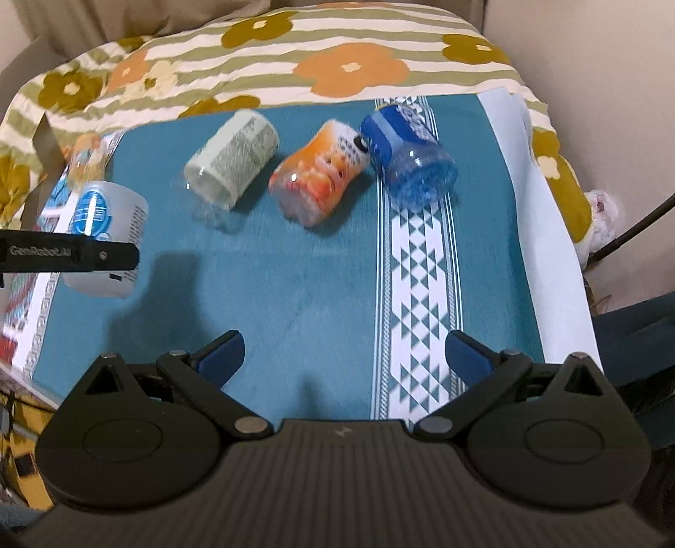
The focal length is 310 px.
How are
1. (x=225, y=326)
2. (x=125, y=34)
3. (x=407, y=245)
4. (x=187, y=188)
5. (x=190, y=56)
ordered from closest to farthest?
(x=225, y=326)
(x=407, y=245)
(x=187, y=188)
(x=190, y=56)
(x=125, y=34)

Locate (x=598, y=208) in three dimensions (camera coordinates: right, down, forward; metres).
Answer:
(0.619, -0.129, 0.564)

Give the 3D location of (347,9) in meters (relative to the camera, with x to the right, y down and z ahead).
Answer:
(0.019, -0.894, 0.845)

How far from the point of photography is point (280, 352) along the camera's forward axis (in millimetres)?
237

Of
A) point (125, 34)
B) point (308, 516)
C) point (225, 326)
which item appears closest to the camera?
point (308, 516)

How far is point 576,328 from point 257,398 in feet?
0.80

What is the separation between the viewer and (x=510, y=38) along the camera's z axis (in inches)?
31.68

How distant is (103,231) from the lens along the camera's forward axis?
0.16 metres

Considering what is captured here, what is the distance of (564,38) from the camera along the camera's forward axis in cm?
53.1

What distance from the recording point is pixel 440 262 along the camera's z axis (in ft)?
0.86

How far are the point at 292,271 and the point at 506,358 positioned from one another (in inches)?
8.02

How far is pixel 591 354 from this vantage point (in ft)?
0.54

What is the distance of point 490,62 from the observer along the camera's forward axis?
2.165 ft

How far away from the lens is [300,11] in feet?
2.80

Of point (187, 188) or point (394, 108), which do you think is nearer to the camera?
point (394, 108)

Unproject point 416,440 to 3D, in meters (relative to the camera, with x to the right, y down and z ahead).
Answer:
(0.014, 0.035, 0.053)

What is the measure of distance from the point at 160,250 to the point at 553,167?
57.8 cm

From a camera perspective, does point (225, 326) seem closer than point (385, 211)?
Yes

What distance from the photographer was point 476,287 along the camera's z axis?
0.25m

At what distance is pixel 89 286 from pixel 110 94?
1.16 meters

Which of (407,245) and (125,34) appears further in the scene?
(125,34)

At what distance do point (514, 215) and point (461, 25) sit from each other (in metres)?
1.03

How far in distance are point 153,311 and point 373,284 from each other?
0.678ft
